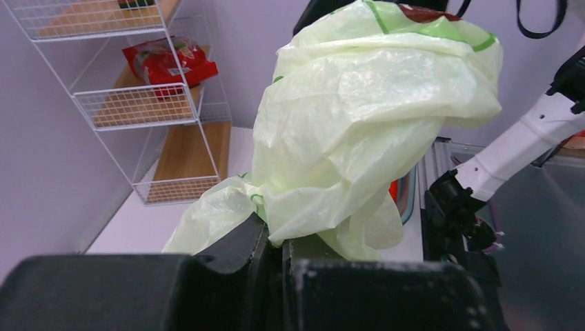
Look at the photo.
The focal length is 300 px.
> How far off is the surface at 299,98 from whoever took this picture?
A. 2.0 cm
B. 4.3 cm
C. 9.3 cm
C.
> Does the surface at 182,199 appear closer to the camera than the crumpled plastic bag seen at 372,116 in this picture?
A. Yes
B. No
B.
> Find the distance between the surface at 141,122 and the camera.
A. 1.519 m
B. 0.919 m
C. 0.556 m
C.
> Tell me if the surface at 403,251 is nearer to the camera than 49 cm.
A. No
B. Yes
A.
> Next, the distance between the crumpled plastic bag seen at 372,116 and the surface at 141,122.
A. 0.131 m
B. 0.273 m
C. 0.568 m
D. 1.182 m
C.
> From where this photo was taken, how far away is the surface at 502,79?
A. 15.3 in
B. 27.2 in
B.
